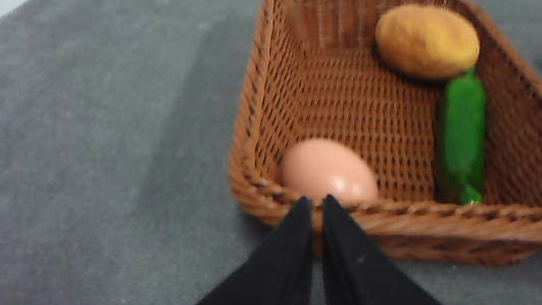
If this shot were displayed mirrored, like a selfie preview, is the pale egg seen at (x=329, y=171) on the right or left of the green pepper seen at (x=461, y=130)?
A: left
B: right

B

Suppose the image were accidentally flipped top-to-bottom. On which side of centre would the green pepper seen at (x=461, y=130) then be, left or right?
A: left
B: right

B

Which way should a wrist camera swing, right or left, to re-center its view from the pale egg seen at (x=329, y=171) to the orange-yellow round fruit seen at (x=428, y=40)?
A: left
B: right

B

